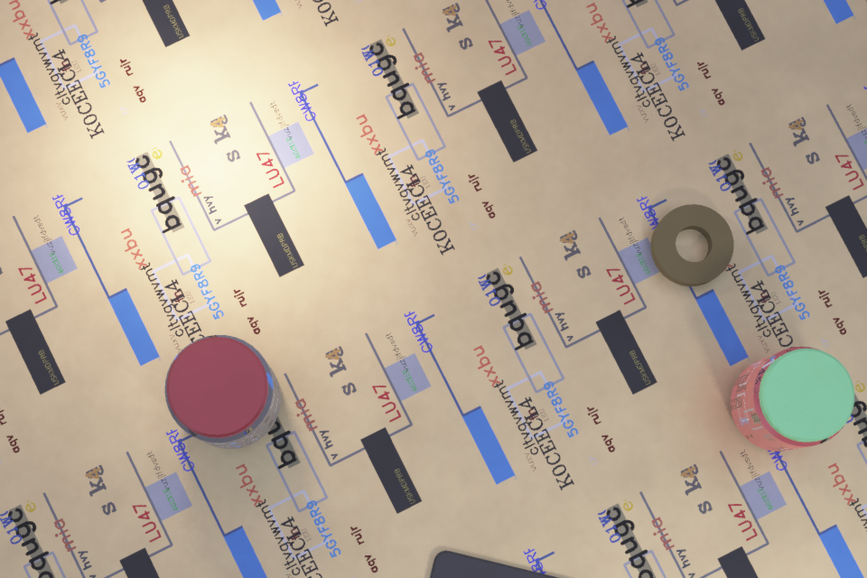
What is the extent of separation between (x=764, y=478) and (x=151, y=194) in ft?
1.936

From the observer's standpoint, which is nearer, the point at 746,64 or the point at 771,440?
the point at 771,440

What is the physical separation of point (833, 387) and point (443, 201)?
0.376m

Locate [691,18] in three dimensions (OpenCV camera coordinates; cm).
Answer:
(23.1, -24.3, 164.4)

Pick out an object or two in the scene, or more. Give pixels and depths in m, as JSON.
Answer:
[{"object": "jar", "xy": [792, 399], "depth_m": 1.476}]

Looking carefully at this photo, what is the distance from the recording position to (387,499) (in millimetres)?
1581

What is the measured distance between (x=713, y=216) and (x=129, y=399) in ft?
1.745

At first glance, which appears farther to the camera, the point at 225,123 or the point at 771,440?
the point at 225,123

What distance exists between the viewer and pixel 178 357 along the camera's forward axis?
144.8 centimetres

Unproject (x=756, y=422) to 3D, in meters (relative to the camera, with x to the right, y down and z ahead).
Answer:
(0.266, 0.110, 1.510)

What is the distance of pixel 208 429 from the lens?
4.726 feet

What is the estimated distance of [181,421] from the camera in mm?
1442

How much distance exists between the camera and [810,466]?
5.234ft

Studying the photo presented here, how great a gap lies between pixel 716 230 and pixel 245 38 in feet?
1.476

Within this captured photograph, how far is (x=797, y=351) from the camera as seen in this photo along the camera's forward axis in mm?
1481

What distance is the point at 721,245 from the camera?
5.245 feet

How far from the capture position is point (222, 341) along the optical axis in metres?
1.450
